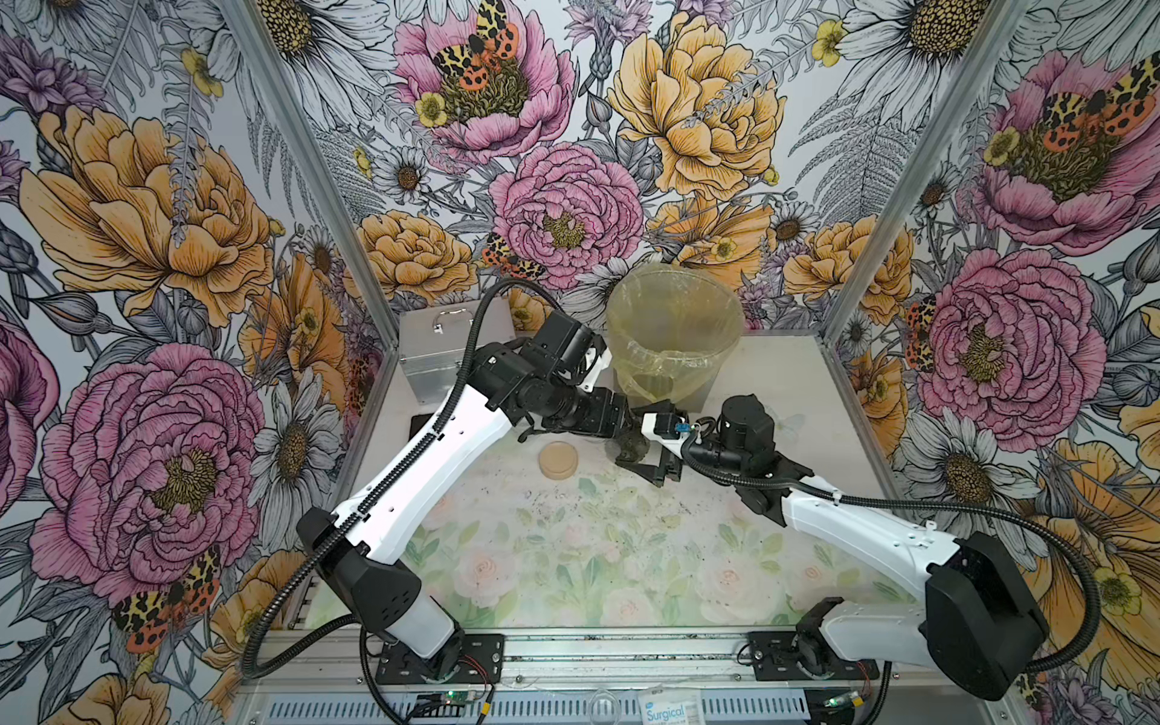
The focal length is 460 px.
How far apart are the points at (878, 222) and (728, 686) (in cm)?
97.9
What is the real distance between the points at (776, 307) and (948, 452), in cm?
51.6
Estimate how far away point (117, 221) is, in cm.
54.5
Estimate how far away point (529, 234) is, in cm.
104.4
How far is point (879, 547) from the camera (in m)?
0.489
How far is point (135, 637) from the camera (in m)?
0.567
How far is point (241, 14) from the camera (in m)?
0.712
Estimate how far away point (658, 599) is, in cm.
81.5
